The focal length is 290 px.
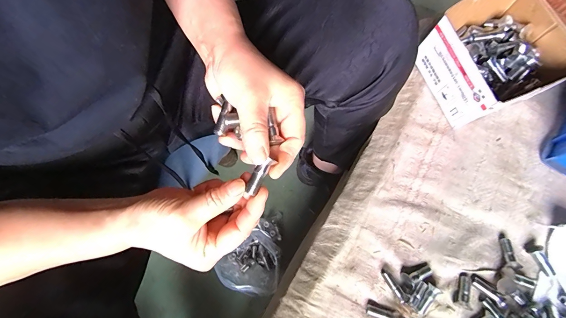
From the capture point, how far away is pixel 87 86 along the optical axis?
0.21 m

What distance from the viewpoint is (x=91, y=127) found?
27.2cm

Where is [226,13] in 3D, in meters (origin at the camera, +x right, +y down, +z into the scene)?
(-0.047, -0.121, 0.241)

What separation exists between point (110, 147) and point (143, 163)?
75 mm

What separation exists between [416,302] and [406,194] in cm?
12.8

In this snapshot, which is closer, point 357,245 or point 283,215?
point 357,245

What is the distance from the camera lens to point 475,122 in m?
0.42

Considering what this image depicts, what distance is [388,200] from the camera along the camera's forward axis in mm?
373

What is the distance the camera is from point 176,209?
0.23 meters

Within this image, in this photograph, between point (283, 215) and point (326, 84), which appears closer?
point (326, 84)

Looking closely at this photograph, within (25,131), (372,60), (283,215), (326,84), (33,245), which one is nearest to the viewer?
(25,131)

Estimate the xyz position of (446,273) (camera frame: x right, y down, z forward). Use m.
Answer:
(0.199, 0.140, 0.353)

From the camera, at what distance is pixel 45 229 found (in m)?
0.24

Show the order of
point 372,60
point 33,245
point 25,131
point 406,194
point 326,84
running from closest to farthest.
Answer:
point 25,131
point 33,245
point 372,60
point 326,84
point 406,194

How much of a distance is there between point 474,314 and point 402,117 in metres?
0.26

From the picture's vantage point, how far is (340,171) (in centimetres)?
58.3

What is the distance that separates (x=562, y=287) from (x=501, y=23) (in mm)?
358

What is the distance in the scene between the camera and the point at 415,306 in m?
0.33

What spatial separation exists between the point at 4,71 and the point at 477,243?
48.6 centimetres

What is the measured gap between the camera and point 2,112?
0.18m

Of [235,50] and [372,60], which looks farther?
[372,60]

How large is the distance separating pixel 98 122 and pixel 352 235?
298mm

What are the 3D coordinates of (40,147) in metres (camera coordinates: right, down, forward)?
(-0.219, -0.011, 0.263)
